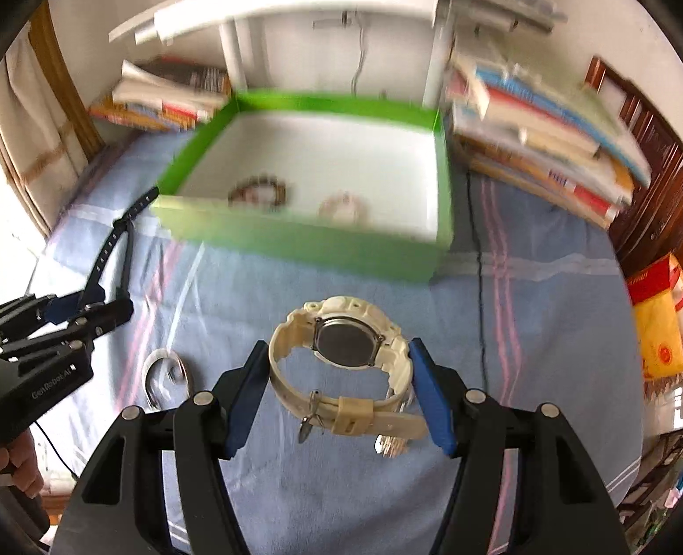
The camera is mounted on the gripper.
Between the green box at <310, 236> and the white watch at <345, 359>, what's closest to the camera?
white watch
Could you tell me how far apart the green box at <310, 236> and the white watch at <345, 359> really are? Report lengths in centimeters. Digits only.
11.1
Verify: point <552, 159> has smaller depth from the camera than point <121, 187>. Answer yes or no.
yes
